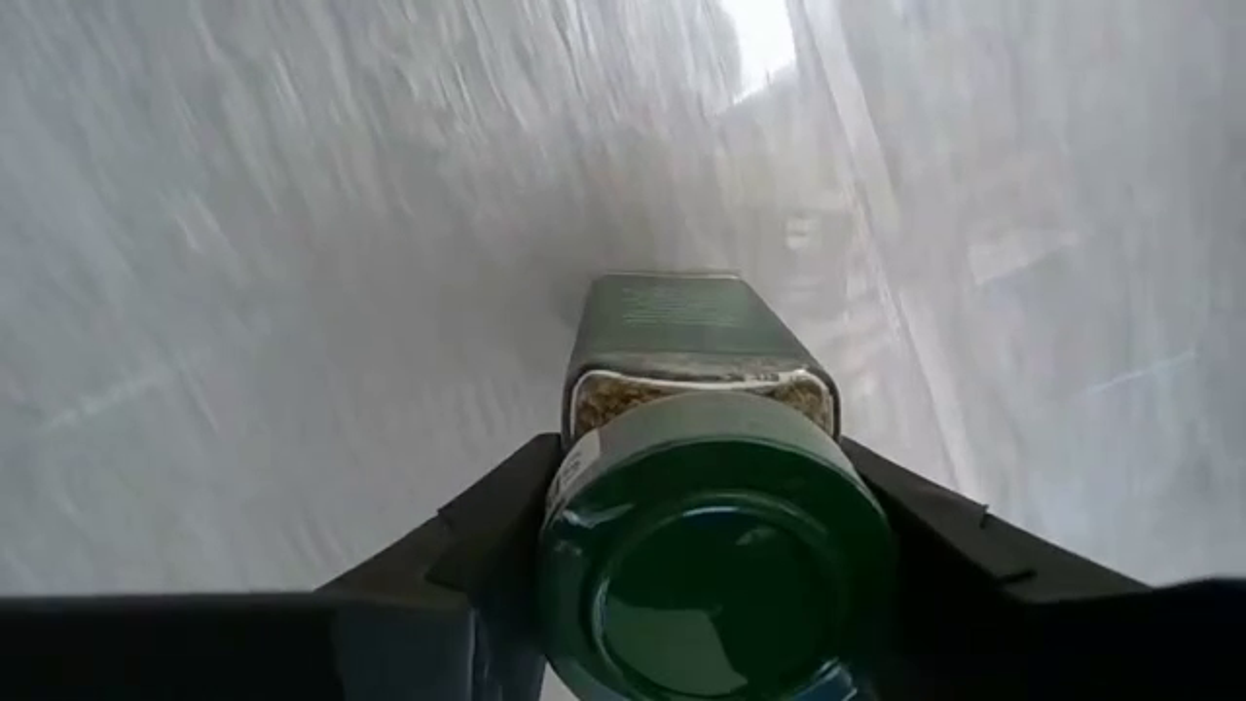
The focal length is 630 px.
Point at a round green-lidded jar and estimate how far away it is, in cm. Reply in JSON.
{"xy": [715, 573], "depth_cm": 7.4}
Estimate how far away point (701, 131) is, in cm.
16.0
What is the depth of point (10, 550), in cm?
20.4
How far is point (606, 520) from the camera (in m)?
0.072
